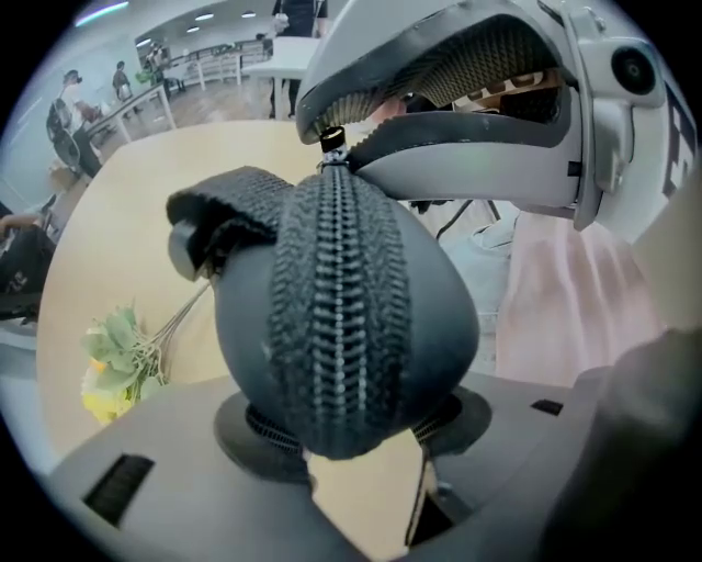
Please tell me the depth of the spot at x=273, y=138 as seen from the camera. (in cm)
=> 28.9 cm
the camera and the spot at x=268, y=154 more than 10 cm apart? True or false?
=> True
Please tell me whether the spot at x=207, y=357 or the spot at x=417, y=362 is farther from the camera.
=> The spot at x=207, y=357
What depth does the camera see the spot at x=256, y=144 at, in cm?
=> 27.3 cm
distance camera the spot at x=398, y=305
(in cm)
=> 4.8 cm
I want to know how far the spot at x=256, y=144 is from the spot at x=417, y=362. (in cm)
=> 45.7 cm
